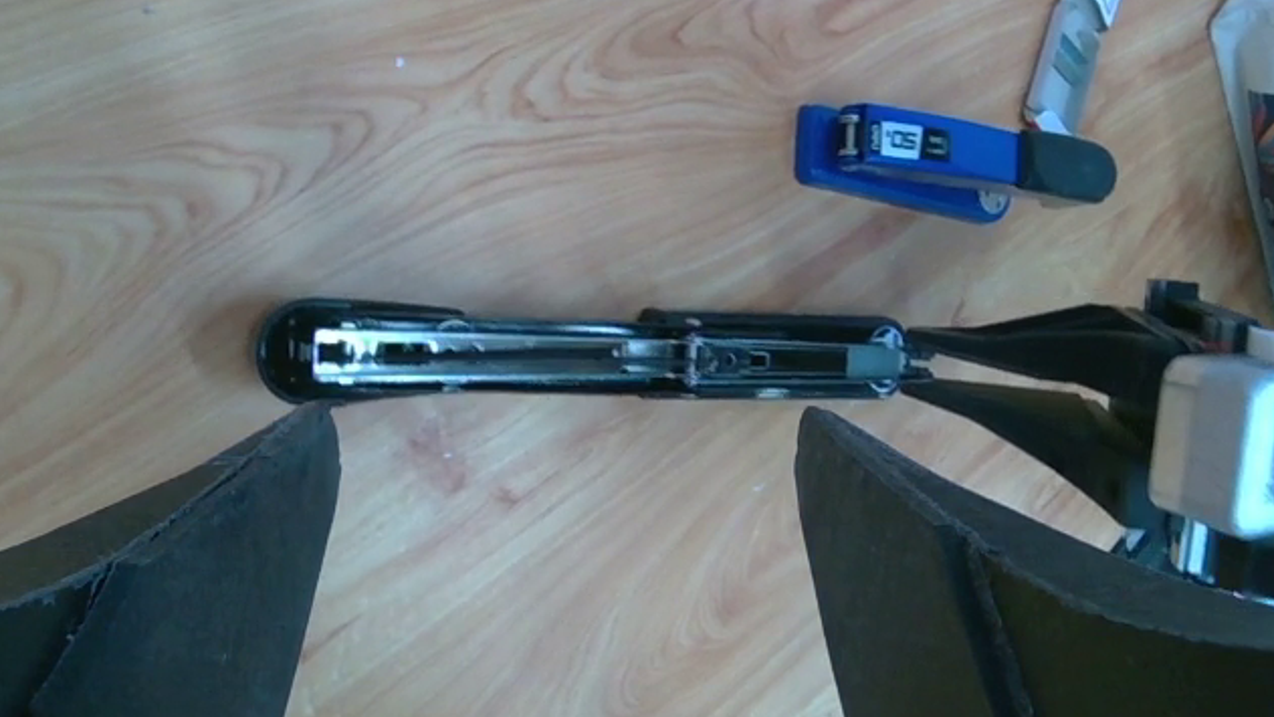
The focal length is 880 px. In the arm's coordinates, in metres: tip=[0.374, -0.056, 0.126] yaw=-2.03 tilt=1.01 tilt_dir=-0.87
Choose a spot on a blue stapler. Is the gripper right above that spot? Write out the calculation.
Blue stapler: at (945, 166)
Where the gripper would land: (373, 386)
Offset right in the image: about 0.231 m
Offset up in the image: about 0.081 m
Image right, in the arm's axes = (cos(yaw), sin(yaw)) = (cos(-2.03), sin(-2.03)) = (-0.443, -0.896)
Image up, in the arm's axes = (-sin(yaw), cos(yaw)) = (0.896, -0.443)
Move = offset right * image right + offset up * image up = 0.231 * (-0.443, -0.896) + 0.081 * (0.896, -0.443) = (-0.030, -0.243) m
Target = tip + move = (0.374, -0.056) + (-0.030, -0.243) = (0.344, -0.299) m
Distance to move = sqrt((-0.030)^2 + (-0.243)^2) = 0.245 m
Lined up (within 0.02 m)? 0.245 >= 0.02, so no
